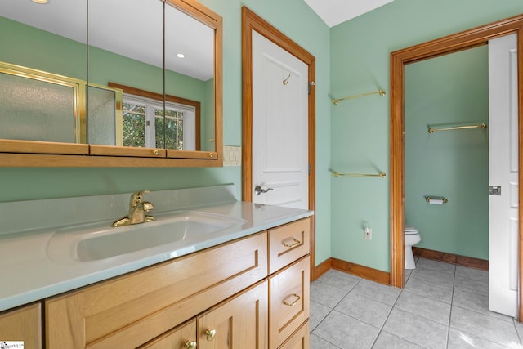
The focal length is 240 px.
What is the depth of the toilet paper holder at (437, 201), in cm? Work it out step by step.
Edges: (425, 199), (447, 201)
Actual span ~ 25.6 cm
Apparent span = sqrt((447 - 425)**2 + (201 - 199)**2) = 22 px
Distance = focal length * actual span / apparent span = 240 * 25.6 / 22 = 279.3 cm
